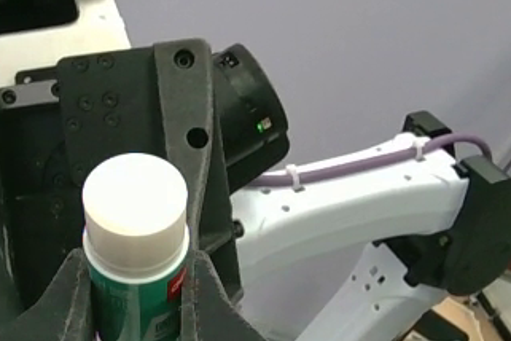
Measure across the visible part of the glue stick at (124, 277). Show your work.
True span ≈ 1.8 cm
Endpoints: (91, 277), (183, 277)
Apparent span = 183 - 91 = 92 px
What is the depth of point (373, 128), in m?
0.778
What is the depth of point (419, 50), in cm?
72.2
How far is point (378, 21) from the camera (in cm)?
70.5
